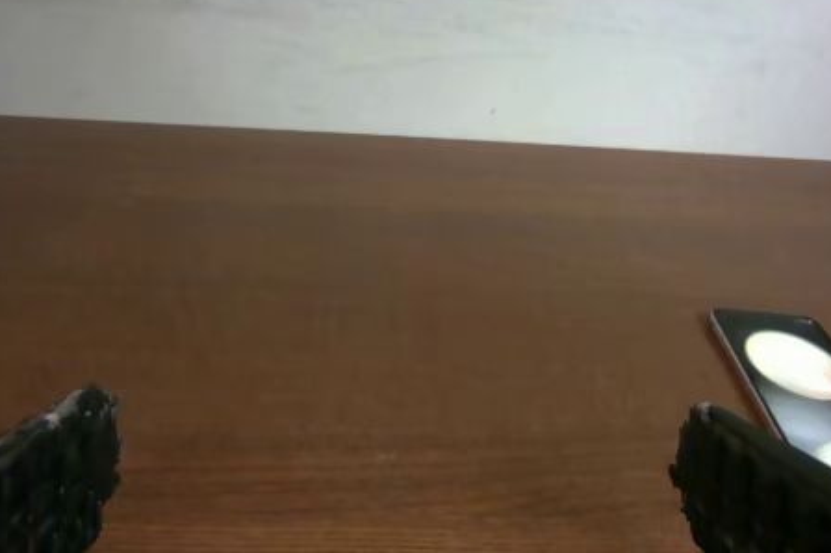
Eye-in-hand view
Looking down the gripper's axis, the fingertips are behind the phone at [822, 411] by 7 inches.
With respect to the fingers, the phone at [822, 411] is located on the right.
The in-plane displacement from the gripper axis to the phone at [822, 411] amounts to 9 inches right and 7 inches down.
